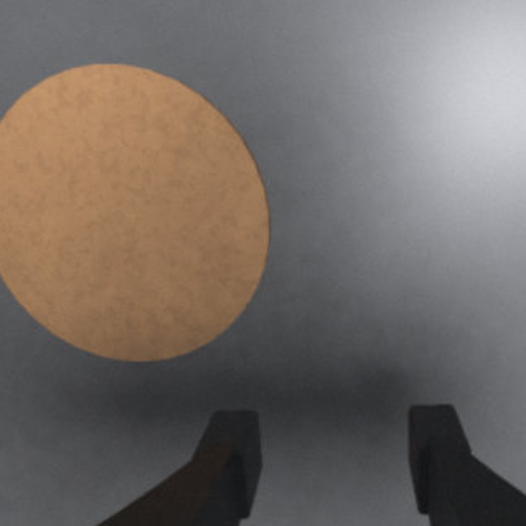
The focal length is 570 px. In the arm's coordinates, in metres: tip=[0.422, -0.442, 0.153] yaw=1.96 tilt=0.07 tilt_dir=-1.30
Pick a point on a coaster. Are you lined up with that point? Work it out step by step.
Coaster: at (124, 211)
Going straight down, the gripper lands at: (348, 355)
Gap right in the picture ≈ -0.067 m
Gap up in the picture ≈ 0.049 m
Picture right, in the arm's axes = (cos(yaw), sin(yaw)) = (cos(1.96), sin(1.96)) = (-0.379, 0.925)
Picture up, in the arm's axes = (-sin(yaw), cos(yaw)) = (-0.925, -0.379)
Move = gap right · picture right + gap up · picture up = -0.067 · (-0.379, 0.925) + 0.049 · (-0.925, -0.379) = (-0.020, -0.081) m
Target = tip + move = (0.422, -0.442) + (-0.020, -0.081) = (0.402, -0.523) m
Length of the move = √((-0.020)² + (-0.081)²) = 0.083 m
Lined up (within 0.02 m)? 0.083 ≥ 0.02, so no
